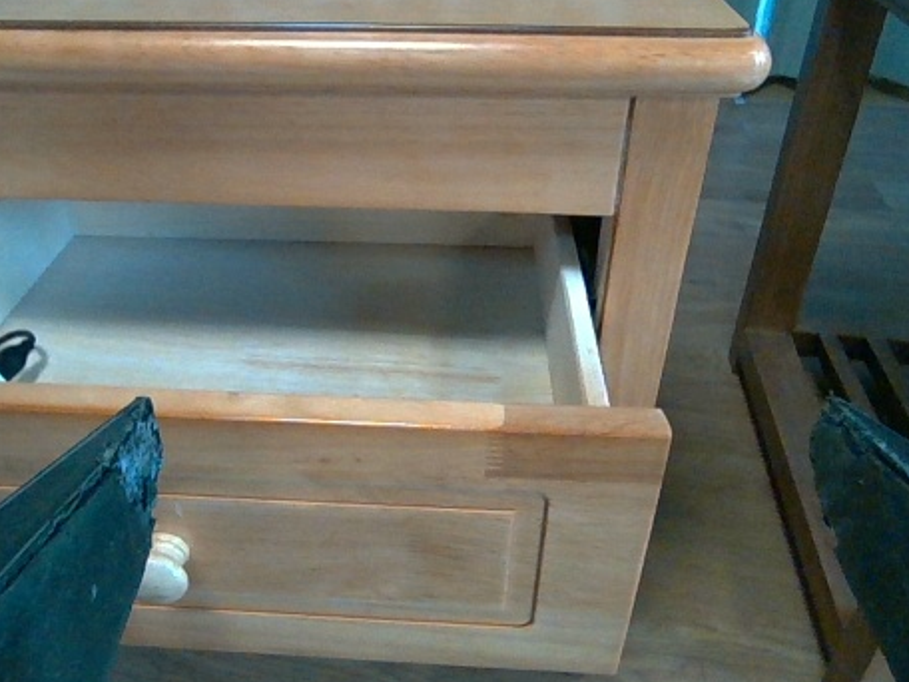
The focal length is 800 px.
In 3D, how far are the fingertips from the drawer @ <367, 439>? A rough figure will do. About 182 mm
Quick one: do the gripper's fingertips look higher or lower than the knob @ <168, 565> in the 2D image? Higher
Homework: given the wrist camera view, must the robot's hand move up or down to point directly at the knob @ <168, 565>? Down
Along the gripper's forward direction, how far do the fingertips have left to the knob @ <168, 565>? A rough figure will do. About 118 mm
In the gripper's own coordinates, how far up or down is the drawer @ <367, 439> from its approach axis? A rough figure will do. Down 128 mm
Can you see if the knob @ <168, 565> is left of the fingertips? Yes
